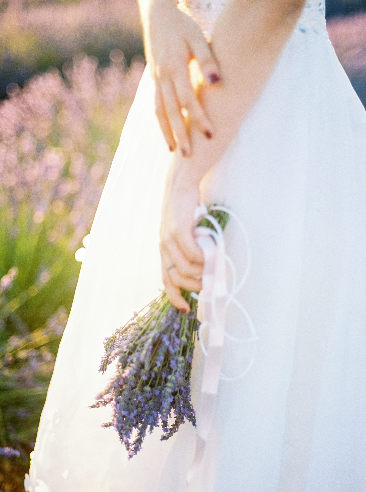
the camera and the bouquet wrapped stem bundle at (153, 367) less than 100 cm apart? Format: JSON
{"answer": true}
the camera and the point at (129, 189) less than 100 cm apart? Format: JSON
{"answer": true}
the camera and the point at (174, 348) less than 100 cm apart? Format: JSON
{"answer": true}
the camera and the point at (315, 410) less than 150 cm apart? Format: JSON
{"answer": true}
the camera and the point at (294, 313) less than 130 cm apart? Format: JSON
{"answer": true}
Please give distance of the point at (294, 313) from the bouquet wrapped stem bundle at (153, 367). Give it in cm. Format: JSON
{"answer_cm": 17}
